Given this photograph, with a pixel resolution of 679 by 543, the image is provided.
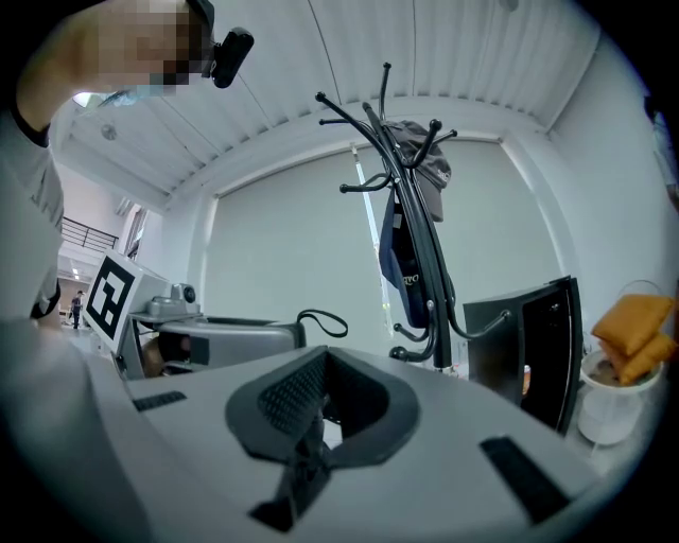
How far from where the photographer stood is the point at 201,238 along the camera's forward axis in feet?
4.646

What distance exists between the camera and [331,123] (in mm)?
403

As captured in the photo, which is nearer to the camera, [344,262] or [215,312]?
[344,262]

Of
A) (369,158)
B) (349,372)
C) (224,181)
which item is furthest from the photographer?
(224,181)

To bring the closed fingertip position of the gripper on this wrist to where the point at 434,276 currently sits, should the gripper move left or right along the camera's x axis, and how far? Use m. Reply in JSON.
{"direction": "right", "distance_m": 0.167}

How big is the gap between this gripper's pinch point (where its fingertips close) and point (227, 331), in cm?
6.8

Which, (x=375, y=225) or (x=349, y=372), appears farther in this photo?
(x=375, y=225)

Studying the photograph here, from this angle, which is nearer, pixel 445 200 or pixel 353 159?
pixel 445 200

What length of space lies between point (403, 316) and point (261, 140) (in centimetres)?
200.9

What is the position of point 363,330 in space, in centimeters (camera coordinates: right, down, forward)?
(19.0, 39.7, 100.0)

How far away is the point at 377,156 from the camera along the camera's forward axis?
1239 mm

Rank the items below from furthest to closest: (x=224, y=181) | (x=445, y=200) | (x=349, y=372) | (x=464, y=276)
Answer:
1. (x=224, y=181)
2. (x=445, y=200)
3. (x=464, y=276)
4. (x=349, y=372)

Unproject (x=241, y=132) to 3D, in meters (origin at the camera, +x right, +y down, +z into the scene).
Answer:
(-0.947, -1.408, 1.204)

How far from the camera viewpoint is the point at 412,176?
282 mm

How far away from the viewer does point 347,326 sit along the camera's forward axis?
1.024 metres

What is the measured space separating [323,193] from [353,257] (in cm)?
62.0

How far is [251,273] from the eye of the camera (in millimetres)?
1269

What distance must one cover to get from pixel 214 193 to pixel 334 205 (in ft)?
5.127

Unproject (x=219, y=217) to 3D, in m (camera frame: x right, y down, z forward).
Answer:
(-1.298, -0.583, 1.547)

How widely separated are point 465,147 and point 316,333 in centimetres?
212.4

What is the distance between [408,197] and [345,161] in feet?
4.381

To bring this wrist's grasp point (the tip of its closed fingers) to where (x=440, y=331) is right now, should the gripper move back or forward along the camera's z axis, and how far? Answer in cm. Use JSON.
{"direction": "forward", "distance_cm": 11.3}

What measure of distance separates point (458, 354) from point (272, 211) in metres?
1.865

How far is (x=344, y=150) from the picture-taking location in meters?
1.309

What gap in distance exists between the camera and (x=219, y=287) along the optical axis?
1.333 m

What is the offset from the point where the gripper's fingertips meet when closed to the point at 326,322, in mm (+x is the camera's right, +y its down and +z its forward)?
(-46, 310, 952)

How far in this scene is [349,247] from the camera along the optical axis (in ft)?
3.699
